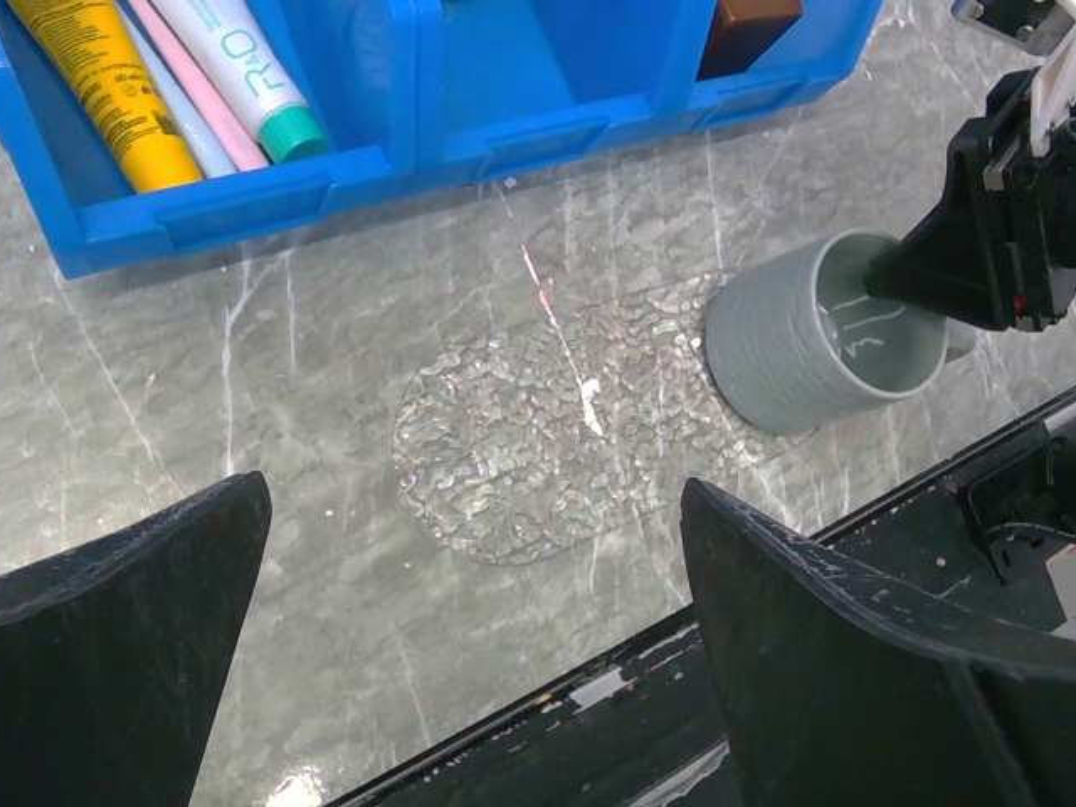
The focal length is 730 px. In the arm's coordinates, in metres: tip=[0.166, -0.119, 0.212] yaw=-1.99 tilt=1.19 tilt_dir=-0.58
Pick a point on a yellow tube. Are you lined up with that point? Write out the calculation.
Yellow tube: pixel (103, 58)
Where the gripper would land if lowered vertically: (322, 553)
Error right in the image ≈ -0.116 m
Error up in the image ≈ 0.208 m
Image right, in the arm's axes = (cos(yaw), sin(yaw)) = (cos(-1.99), sin(-1.99)) = (-0.407, -0.913)
Image up, in the arm's axes = (-sin(yaw), cos(yaw)) = (0.913, -0.407)
Move = error right × image right + error up × image up = -0.116 × (-0.407, -0.913) + 0.208 × (0.913, -0.407) = (0.237, 0.021) m
New position = tip + move = (0.166, -0.119) + (0.237, 0.021) = (0.403, -0.098) m
Distance to move = √(0.237² + 0.021²) = 0.238 m
Lined up (within 0.02 m)? 0.238 ≥ 0.02, so no
